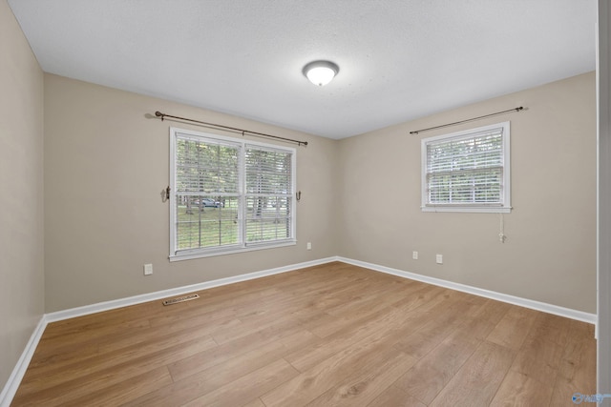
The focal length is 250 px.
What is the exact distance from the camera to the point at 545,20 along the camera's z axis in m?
1.80

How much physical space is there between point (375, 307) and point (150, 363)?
7.13 ft

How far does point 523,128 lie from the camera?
2.86 m

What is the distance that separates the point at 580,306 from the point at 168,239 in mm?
4566

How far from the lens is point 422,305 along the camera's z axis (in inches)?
113

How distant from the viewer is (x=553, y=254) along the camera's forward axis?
268 centimetres

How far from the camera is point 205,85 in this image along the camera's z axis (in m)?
2.79

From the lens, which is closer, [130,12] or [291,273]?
[130,12]

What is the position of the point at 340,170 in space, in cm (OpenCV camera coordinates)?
(71, -68, 508)

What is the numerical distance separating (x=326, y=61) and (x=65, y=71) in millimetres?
2569

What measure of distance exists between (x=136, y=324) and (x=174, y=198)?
57.4 inches

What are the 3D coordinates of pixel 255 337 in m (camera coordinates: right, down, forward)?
(-0.44, 1.18, 2.19)

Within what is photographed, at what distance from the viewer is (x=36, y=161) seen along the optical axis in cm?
225

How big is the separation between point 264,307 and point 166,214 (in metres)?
1.68

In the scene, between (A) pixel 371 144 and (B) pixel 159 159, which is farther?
(A) pixel 371 144

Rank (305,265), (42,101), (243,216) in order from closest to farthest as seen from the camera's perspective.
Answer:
(42,101) < (243,216) < (305,265)

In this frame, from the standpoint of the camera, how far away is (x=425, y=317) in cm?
258

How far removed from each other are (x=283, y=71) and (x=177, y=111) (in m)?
1.61

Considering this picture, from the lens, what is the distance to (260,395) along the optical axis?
153 cm

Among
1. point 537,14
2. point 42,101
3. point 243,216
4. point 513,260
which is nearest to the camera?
point 537,14

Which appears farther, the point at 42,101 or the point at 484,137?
the point at 484,137

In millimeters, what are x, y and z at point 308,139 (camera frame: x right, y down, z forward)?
(63, -1197, 4672)

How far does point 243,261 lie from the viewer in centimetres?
381
